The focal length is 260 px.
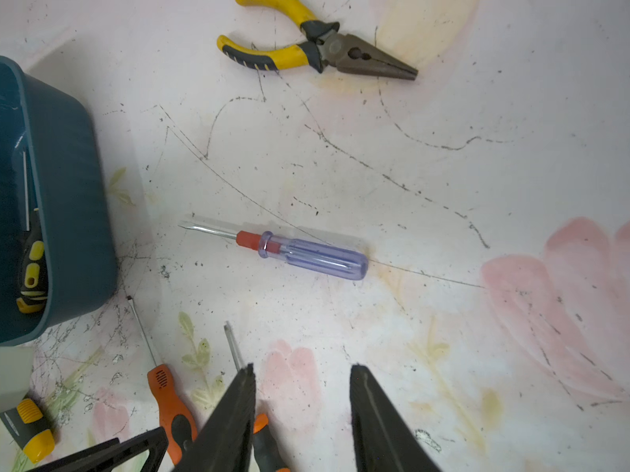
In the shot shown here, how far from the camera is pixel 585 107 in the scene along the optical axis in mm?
163

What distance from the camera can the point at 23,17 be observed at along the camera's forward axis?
1.011ft

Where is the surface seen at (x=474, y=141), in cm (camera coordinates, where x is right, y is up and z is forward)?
(10.4, 5.8, 17.9)

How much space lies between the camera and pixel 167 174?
0.816ft

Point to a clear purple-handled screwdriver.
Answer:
(318, 257)

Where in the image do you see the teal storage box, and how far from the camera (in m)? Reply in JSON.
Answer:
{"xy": [61, 164], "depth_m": 0.226}

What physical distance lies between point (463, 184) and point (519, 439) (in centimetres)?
15.4

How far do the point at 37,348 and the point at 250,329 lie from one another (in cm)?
30.6

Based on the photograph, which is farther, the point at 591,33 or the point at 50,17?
the point at 50,17

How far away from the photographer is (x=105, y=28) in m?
0.269

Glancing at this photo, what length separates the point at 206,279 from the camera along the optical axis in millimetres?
238

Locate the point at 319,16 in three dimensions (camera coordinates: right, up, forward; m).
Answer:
(0.002, 0.161, 0.205)

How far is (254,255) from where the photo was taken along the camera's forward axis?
0.225 meters

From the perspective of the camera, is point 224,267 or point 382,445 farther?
point 224,267

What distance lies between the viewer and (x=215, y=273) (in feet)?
0.773

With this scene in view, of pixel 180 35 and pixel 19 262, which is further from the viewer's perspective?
pixel 19 262

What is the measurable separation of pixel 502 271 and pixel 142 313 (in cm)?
31.1

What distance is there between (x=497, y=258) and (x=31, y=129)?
1.210ft

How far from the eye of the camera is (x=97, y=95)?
274mm
